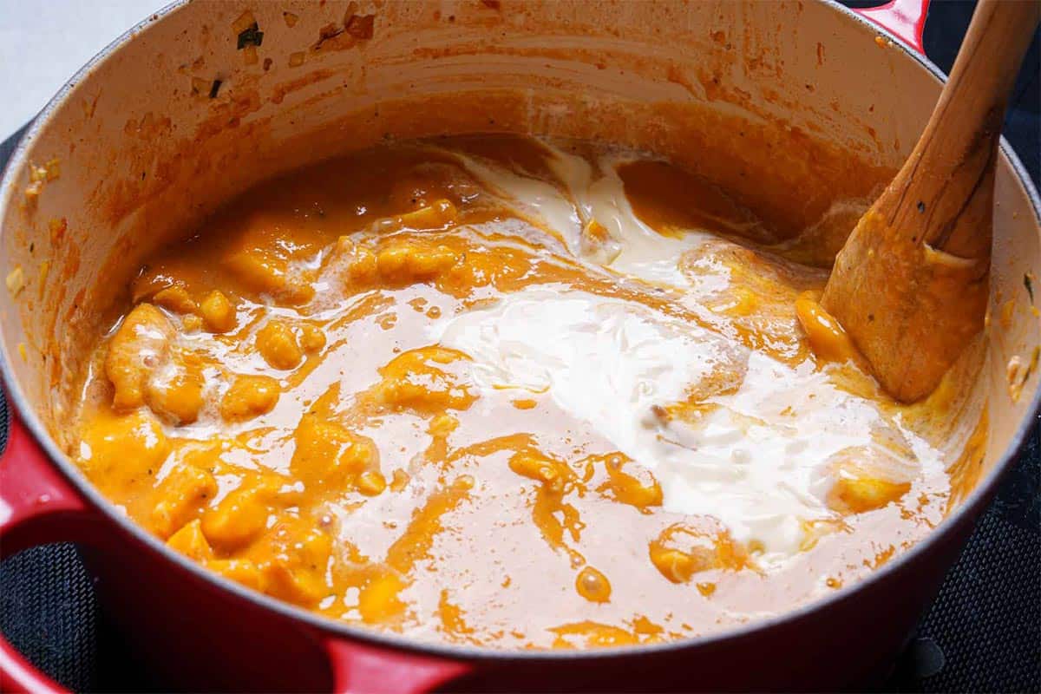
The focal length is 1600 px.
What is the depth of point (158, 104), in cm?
45.9
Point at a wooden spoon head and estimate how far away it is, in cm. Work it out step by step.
Pixel: (906, 303)
Edge pixels: (871, 209), (938, 382)
Apparent size = √((938 − 871)² + (382 − 209)²) = 186 px
Physical size ≈ 5.0 cm
Distance = focal length × physical size / apparent size = 1600 × 5.0 / 186 = 43.0 cm
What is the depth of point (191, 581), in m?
0.323
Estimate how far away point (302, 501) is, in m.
0.407
